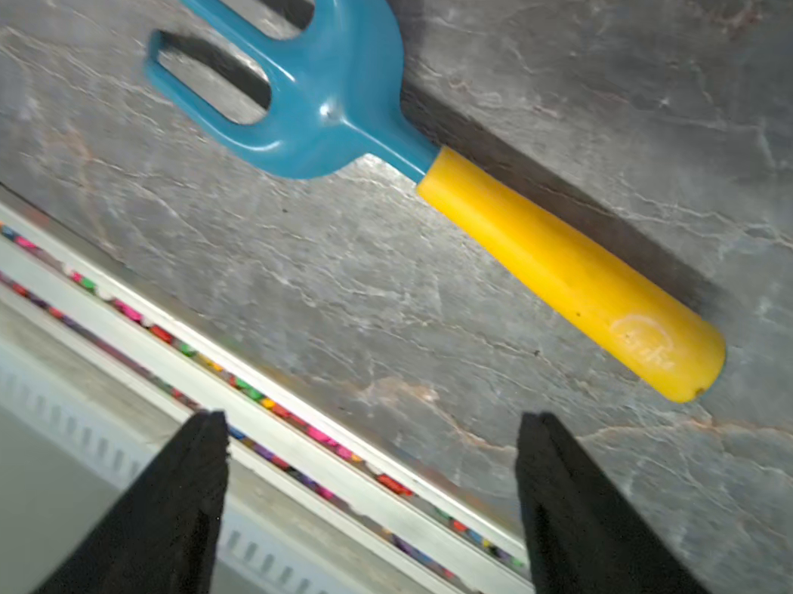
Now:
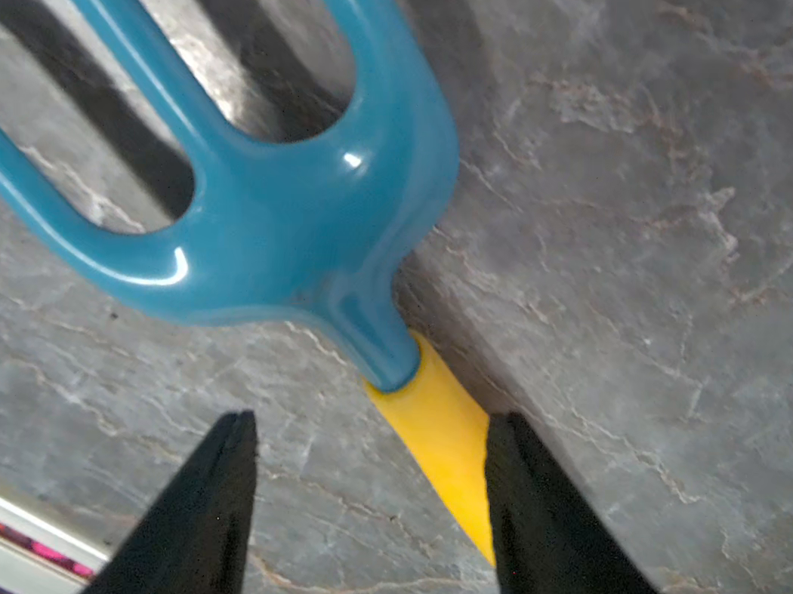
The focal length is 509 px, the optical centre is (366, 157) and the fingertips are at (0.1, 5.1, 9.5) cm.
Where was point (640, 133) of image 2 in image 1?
out of view
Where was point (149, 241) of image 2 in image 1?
[259, 125]
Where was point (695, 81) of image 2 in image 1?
out of view
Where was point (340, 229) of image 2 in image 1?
[333, 69]
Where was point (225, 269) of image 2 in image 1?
[298, 126]
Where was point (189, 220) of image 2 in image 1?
[272, 104]
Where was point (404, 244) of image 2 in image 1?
[386, 70]
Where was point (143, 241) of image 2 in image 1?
[257, 126]
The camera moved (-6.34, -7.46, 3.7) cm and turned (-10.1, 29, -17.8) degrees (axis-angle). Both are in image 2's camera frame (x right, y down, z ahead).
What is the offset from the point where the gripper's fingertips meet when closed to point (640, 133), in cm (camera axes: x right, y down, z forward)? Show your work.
In image 1: out of view, so can't triangulate
Estimated depth ≈ 10.8 cm
Right of the camera = (x - centre x) * depth / focal length = (640 - 366) * 10.8 / 509 = 5.8 cm
Down from the camera = (y - centre y) * depth / focal length = (133 - 157) * 10.8 / 509 = -0.5 cm
From the fingertips = (right, down, depth) - fingertips = (5.8, -0.5, 10.8) - (0.1, 5.1, 9.5) = (5.7, -5.6, 1.3) cm
If I closed now, would that point be between the fingertips? no
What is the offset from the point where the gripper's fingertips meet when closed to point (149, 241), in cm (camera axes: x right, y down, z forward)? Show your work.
In image 1: (259, 125)
Lens distortion: small
Corrected for the turn = (259, 125) rotated by (10.1, -29, 17.8) degrees = (-42, -82)
Shift in y = -82 - 241 = -323 px
Pixels from centre = -82 - 157 = -239 px
Depth = (focal length * move down - pixels from centre * move ahead) / shift = (509 * (-7.46) - (-239) * 3.7) / (-323) = (-3797.14 - (-884.3)) / (-323) = -2912.84 / (-323) = 9.0 cm
Right of the camera = (x - centre x) * depth / focal length = (149 - 366) * 9.0 / 509 = -3.8 cm
Down from the camera = (y - centre y) * depth / focal length = (241 - 157) * 9.0 / 509 = 1.5 cm
From the fingertips = (right, down, depth) - fingertips = (-3.8, 1.5, 9.0) - (0.1, 5.1, 9.5) = (-3.9, -3.6, -0.5) cm
If I closed now, would that point be between the fingertips? no
